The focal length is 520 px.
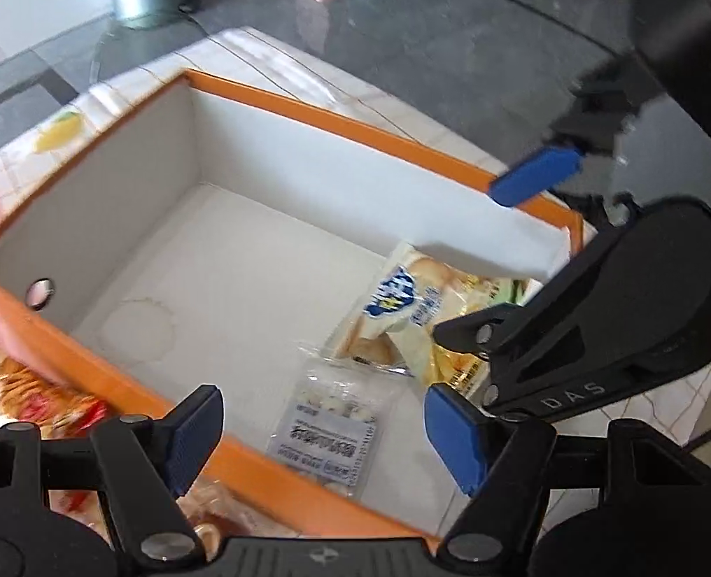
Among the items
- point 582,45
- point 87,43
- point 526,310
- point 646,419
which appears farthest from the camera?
point 582,45

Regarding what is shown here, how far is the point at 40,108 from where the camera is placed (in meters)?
1.110

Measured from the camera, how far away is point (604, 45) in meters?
1.700

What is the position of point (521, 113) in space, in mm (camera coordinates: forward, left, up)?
(1296, -447, 462)

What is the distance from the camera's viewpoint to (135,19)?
53.95 inches

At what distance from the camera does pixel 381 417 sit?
0.314 metres

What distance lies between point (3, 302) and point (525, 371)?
23.1 cm

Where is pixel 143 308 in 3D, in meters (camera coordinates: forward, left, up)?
(0.343, 0.147, -0.015)

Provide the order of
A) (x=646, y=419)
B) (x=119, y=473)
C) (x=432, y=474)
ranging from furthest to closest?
1. (x=646, y=419)
2. (x=432, y=474)
3. (x=119, y=473)

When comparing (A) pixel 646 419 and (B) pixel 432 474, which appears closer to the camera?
(B) pixel 432 474

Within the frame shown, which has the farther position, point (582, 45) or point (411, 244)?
point (582, 45)

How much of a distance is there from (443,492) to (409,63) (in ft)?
4.332

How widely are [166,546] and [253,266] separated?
323mm

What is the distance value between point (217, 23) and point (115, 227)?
1353 mm

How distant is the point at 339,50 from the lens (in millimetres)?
1380

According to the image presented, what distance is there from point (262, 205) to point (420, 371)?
190 mm

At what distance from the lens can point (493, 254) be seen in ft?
1.128

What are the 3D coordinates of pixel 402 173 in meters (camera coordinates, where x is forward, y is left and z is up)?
(0.333, -0.031, 0.074)

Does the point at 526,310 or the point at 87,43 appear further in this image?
the point at 87,43

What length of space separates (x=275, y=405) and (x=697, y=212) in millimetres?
261

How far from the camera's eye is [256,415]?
310 mm

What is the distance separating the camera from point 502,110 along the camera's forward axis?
1286 millimetres

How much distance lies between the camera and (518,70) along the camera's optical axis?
4.727ft
